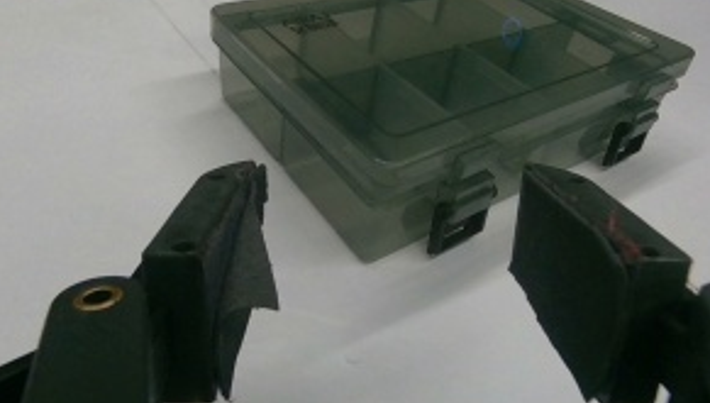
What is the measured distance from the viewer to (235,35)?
8.73 inches

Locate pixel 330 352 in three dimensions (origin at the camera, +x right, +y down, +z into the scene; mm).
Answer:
(-8, 49, 173)

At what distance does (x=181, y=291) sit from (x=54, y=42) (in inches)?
10.71

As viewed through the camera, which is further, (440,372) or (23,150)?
(23,150)

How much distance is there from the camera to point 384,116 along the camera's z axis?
0.226m

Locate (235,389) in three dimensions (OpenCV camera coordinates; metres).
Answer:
(-0.036, 0.056, 0.159)

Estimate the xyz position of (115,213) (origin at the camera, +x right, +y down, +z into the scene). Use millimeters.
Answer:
(-92, 5, 201)

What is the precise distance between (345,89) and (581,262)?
15.7 cm

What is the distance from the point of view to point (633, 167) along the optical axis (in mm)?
275

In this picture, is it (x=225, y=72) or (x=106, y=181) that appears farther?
(x=225, y=72)

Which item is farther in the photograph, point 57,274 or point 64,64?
point 64,64

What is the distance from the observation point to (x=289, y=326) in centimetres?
17.7

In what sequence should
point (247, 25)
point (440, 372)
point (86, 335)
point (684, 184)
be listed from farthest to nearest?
point (684, 184) → point (247, 25) → point (440, 372) → point (86, 335)

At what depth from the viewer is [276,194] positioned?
8.72 inches

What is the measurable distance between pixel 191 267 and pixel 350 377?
10.9cm

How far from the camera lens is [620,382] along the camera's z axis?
76 mm

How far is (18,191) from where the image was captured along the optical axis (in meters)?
0.201

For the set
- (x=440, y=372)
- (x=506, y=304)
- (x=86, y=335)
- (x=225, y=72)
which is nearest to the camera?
(x=86, y=335)

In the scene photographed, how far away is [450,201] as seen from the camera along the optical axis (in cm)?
19.1

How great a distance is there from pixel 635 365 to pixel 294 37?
190 millimetres

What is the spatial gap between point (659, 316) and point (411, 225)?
0.426 ft

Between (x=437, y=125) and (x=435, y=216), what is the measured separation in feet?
0.109

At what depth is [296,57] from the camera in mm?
213
